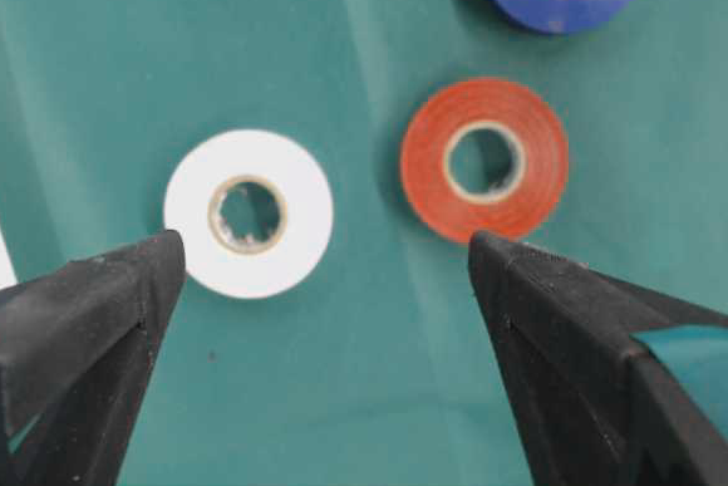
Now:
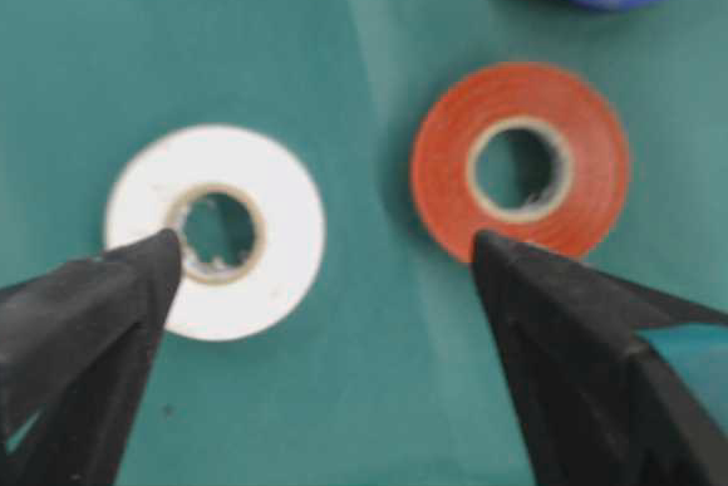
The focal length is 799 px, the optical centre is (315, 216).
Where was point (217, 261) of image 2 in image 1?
[248, 237]
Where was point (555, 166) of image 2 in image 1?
[512, 159]
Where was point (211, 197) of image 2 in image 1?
[243, 186]
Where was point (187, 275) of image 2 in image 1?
[226, 248]
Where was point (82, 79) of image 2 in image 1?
[139, 94]
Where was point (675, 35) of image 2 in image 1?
[609, 54]
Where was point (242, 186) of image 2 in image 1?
[268, 177]
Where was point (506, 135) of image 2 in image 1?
[474, 135]
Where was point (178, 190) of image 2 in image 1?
[218, 181]
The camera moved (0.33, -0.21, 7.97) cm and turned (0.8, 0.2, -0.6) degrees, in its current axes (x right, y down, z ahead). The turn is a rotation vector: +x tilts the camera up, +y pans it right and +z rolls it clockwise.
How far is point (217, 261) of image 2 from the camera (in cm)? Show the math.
In image 1: (248, 237)
Lens distortion: small
Without the rotation = (248, 237) rotated by (-0.8, -0.2, 0.6) degrees = (245, 247)
Disparity in x = 245 - 217 = 28 px
Pixels from centre = 245 - 315 = -70 px
Depth = (focal length · move right - pixels from centre · move ahead) / disparity = (799 · 0.33 - (-70) · 7.97) / 28 = (263.67 - (-557.9)) / 28 = 821.57 / 28 = 29.3 cm
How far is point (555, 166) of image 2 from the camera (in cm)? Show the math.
In image 1: (512, 159)
Lens distortion: small
Without the rotation = (512, 159) rotated by (-0.8, -0.2, 0.6) degrees = (509, 172)
Disparity in x = 509 - 555 = -46 px
Pixels from centre = 509 - 315 = 194 px
Depth = (focal length · move right - pixels from centre · move ahead) / disparity = (799 · 0.33 - 194 · 7.97) / (-46) = (263.67 - 1546.18) / (-46) = -1282.51 / (-46) = 27.9 cm
